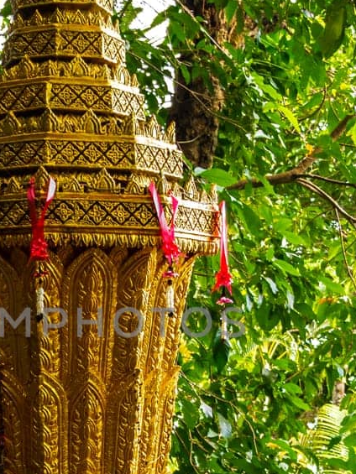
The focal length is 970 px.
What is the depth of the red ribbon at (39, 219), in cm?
248.0
